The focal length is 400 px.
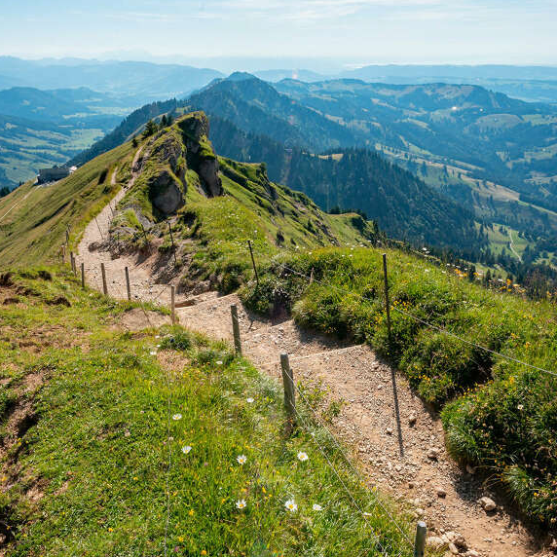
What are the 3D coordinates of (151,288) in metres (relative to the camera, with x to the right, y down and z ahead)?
(-8.40, 0.71, 26.76)

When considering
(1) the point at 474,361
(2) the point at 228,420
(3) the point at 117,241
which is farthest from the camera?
(3) the point at 117,241

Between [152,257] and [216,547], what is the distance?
29.7m

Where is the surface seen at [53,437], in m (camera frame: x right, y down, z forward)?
(-4.41, 3.12, 7.84)

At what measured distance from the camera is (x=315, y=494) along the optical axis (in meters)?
6.48

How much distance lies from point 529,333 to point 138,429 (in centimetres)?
889

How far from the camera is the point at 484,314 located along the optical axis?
10.8 metres

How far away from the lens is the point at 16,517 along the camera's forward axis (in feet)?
20.6

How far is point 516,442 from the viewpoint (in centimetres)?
752

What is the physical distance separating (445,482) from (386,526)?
236cm

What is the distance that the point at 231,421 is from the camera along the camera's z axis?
792 centimetres

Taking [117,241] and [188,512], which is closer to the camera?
[188,512]

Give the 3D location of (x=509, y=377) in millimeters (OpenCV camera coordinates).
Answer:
(4816, 2068, 8310)

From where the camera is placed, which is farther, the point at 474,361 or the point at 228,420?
the point at 474,361

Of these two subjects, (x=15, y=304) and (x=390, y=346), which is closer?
(x=390, y=346)

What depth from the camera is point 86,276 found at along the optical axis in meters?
31.8

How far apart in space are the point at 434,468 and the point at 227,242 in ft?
63.4

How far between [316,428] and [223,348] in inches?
170

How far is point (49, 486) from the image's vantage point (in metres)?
6.70

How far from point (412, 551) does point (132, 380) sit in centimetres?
649

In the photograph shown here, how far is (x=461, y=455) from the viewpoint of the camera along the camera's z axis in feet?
27.1

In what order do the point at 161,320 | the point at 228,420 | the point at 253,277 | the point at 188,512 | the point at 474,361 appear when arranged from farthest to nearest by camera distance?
1. the point at 253,277
2. the point at 161,320
3. the point at 474,361
4. the point at 228,420
5. the point at 188,512

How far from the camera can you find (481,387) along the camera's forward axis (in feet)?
28.8
